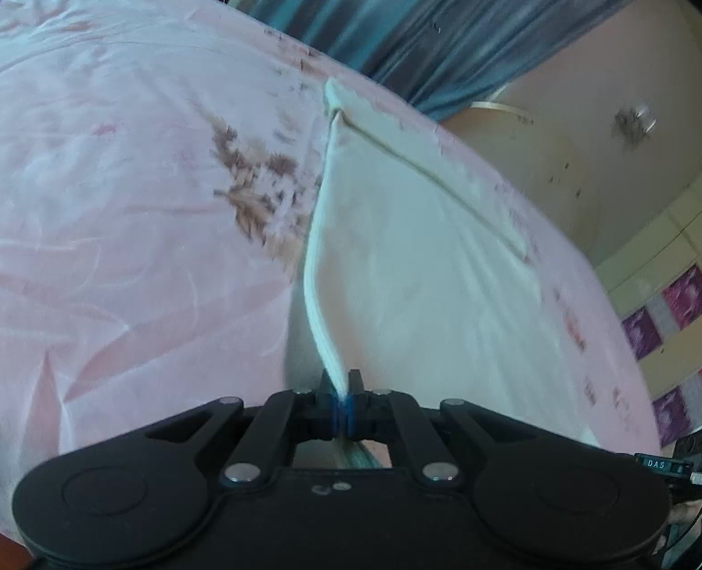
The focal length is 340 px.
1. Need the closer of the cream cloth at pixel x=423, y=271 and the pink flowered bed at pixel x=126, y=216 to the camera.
Closer: the pink flowered bed
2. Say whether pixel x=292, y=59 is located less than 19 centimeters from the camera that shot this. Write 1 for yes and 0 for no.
0
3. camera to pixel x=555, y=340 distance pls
Roughly 39.0 centimeters.
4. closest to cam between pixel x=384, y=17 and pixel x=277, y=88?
That's pixel x=277, y=88.
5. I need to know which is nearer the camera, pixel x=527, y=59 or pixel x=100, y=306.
Closer: pixel x=100, y=306
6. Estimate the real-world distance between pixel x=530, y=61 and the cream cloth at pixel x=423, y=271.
I'd say 191.0 centimeters.
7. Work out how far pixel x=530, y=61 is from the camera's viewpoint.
135.9 centimeters or so.
